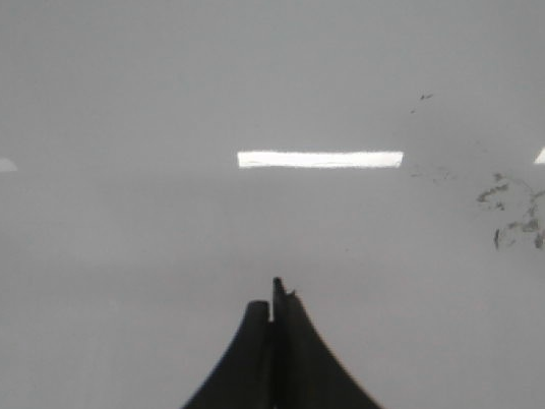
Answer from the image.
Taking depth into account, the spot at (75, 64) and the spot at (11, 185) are 0.104 metres apart.
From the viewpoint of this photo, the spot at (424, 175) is 0.377 metres away.
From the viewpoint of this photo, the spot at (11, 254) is 0.387 metres away.
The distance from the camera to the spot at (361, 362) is 0.388 metres.
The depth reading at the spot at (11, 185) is 0.383 metres.
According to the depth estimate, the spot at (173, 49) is 0.373 metres from the camera.
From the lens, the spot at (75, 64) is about 0.376 metres away.
